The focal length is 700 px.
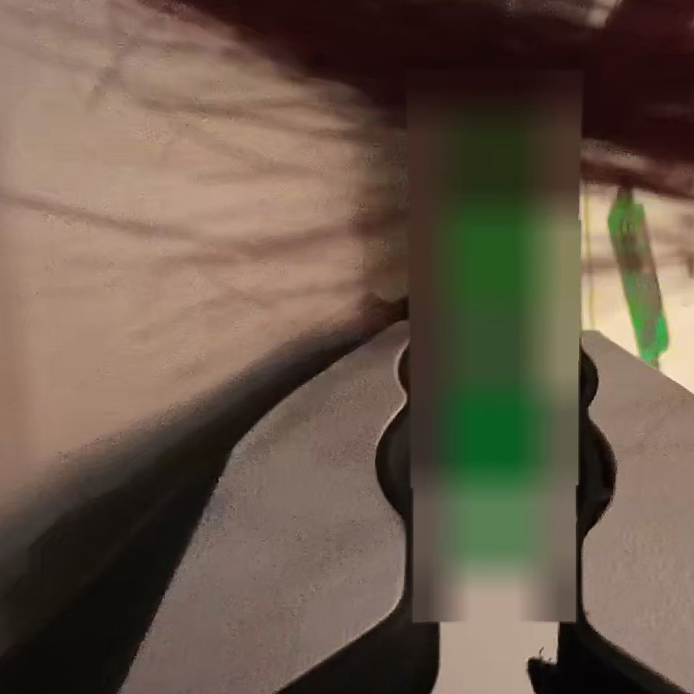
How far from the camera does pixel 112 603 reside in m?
0.078

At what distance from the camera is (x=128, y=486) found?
0.104 meters

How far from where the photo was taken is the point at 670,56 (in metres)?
0.090

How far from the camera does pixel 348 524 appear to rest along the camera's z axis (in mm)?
83

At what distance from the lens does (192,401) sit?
11.0 centimetres

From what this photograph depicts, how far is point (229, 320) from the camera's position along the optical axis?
113 millimetres

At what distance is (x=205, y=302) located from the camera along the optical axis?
11.1 cm

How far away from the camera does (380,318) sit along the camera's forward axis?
133 millimetres

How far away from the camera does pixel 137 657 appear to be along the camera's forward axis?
72 mm
